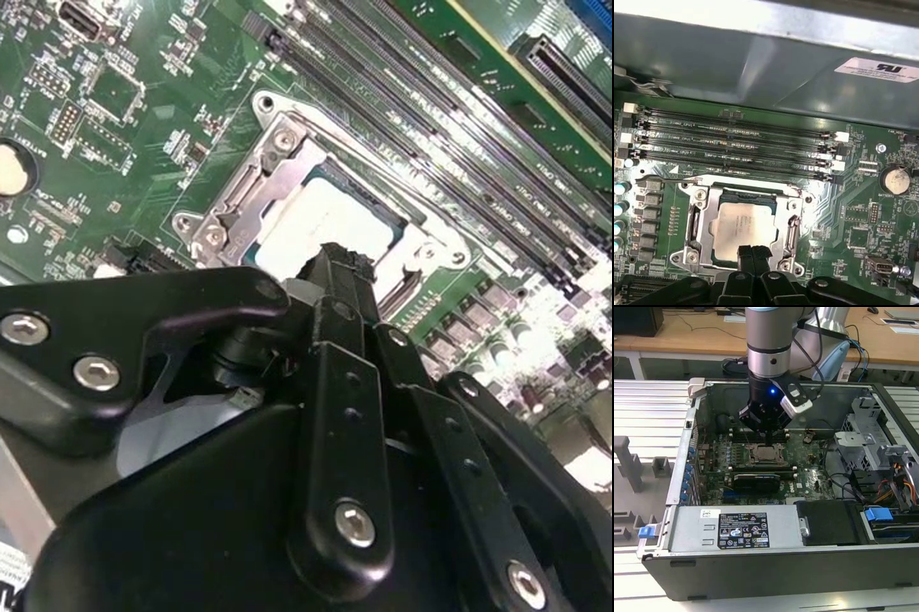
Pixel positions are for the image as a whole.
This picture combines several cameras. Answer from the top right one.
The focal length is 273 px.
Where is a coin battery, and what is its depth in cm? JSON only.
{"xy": [894, 180], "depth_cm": 20.6}
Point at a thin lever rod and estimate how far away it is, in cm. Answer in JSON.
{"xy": [665, 182], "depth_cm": 20.0}
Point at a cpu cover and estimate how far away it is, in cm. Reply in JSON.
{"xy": [697, 216], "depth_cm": 19.8}
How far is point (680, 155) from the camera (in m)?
0.200
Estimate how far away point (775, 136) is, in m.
0.203
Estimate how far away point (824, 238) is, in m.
0.210
